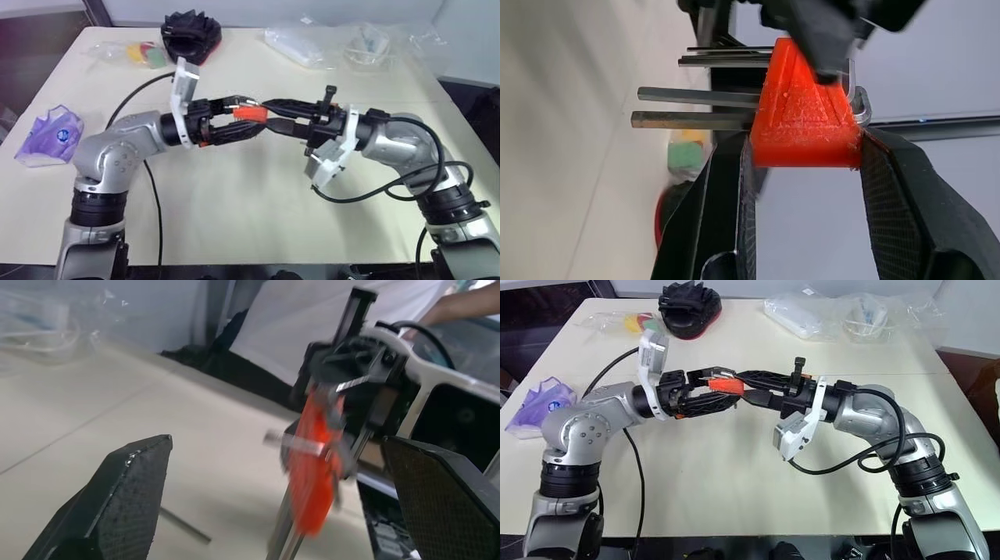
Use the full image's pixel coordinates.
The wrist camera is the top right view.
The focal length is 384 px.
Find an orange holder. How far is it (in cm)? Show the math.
Location: (802, 114)
Endpoints: (758, 102), (850, 102)
Size in pixels = 850 - 758 = 92 px
Physical size ≈ 2.7 cm
Distance from the camera = focal length · physical size / size in pixels = 384 · 2.7 / 92 = 11.3 cm
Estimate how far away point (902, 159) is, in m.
0.076
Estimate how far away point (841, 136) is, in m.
0.101
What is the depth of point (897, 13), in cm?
14.6
